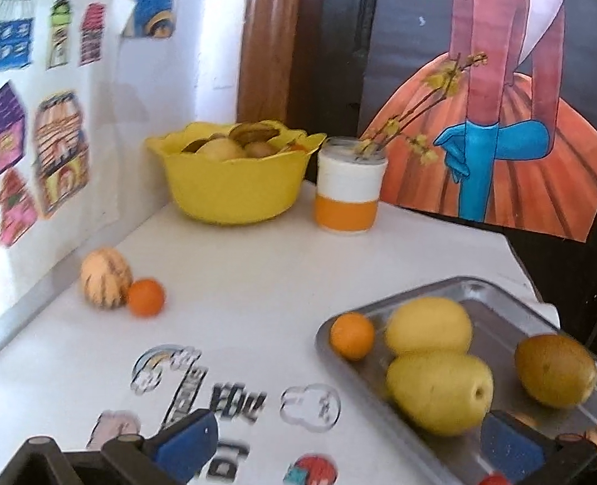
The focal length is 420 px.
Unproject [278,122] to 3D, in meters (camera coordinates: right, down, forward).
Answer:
(-0.033, -0.178, 0.597)

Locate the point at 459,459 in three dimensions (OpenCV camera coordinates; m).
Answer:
(0.098, 0.132, 0.215)

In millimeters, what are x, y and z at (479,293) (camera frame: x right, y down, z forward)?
(176, 47, 376)

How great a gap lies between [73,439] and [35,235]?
178mm

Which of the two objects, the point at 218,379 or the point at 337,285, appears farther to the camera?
the point at 337,285

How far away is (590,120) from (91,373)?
0.97 meters

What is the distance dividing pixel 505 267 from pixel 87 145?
496 mm

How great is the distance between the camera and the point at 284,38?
21.75 inches

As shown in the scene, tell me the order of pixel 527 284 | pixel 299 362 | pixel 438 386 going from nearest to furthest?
1. pixel 438 386
2. pixel 299 362
3. pixel 527 284

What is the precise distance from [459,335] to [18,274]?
34.6 centimetres

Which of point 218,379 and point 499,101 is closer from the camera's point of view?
point 218,379

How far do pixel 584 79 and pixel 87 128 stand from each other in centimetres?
89.3

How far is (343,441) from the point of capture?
232mm

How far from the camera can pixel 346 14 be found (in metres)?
0.71

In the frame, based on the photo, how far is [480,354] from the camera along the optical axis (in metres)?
0.30

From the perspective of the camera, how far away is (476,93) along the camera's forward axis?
739 mm

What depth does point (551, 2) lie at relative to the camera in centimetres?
62.5

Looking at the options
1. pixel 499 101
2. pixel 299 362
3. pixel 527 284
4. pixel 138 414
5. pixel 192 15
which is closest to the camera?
pixel 138 414

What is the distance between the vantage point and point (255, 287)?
38.7 cm

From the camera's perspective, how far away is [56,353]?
0.907ft

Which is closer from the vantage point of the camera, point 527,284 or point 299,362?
point 299,362

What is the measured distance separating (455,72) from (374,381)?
0.30m

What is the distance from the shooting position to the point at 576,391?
0.743 ft
